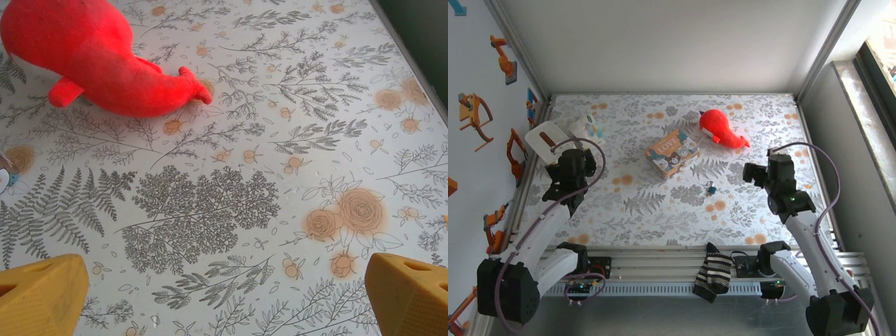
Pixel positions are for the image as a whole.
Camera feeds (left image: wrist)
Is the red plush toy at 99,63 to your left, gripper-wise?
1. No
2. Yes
2.
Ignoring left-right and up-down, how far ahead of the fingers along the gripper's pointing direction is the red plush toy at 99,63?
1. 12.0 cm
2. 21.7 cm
2.
